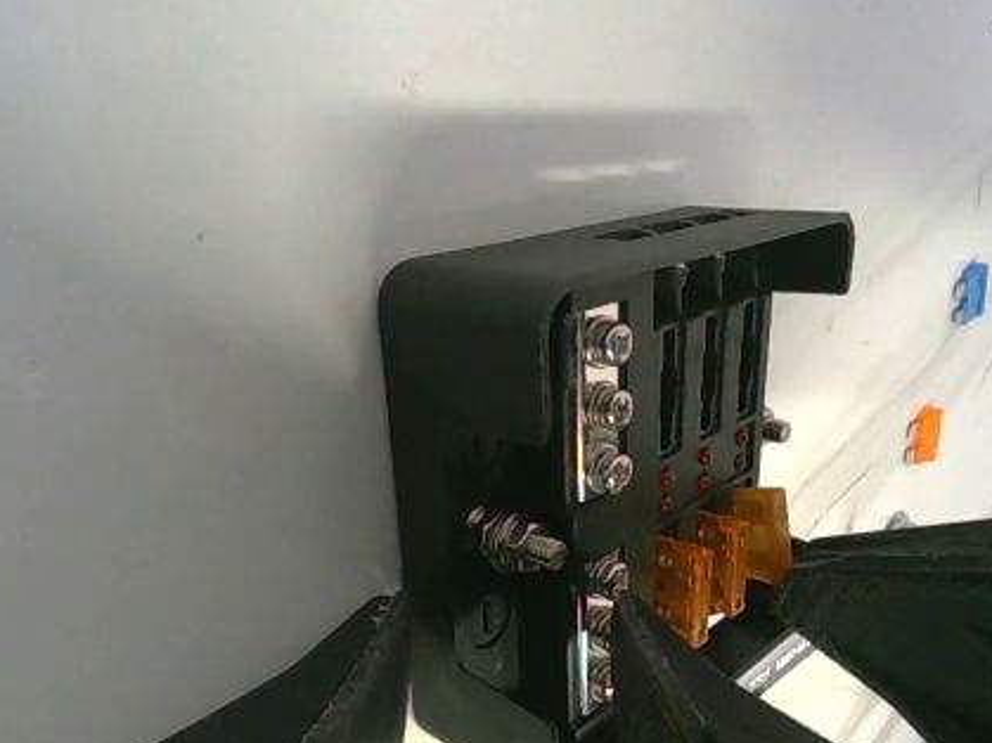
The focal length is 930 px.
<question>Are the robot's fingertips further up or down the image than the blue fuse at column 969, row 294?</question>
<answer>Down</answer>
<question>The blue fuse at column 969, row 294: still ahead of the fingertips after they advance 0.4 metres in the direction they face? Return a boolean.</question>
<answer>False</answer>
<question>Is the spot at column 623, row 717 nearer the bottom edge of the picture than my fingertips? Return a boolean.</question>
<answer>True</answer>
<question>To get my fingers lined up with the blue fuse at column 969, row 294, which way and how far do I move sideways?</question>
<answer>Right by 165 millimetres</answer>
